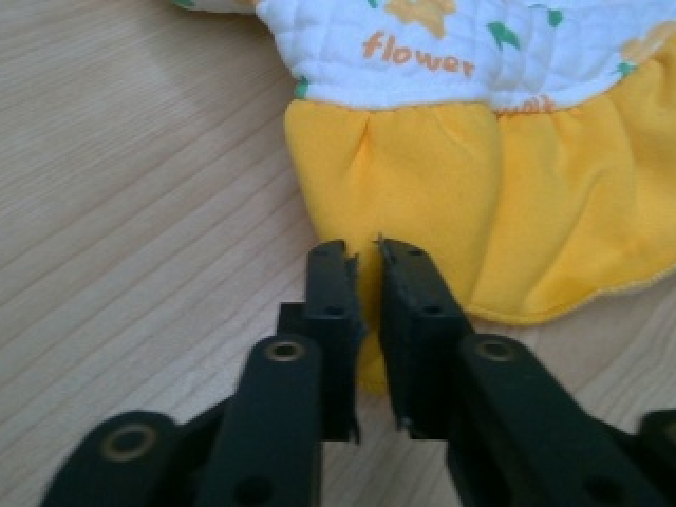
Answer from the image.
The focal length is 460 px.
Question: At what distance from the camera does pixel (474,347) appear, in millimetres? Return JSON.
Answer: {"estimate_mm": 73}

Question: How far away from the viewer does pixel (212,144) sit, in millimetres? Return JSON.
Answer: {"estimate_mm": 153}

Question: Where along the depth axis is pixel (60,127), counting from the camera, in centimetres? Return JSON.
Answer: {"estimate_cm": 15.1}

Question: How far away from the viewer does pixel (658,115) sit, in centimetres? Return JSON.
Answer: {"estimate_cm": 15.2}

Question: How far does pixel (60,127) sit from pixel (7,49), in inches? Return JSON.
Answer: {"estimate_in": 1.8}

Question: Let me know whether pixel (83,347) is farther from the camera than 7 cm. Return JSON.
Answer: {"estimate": true}

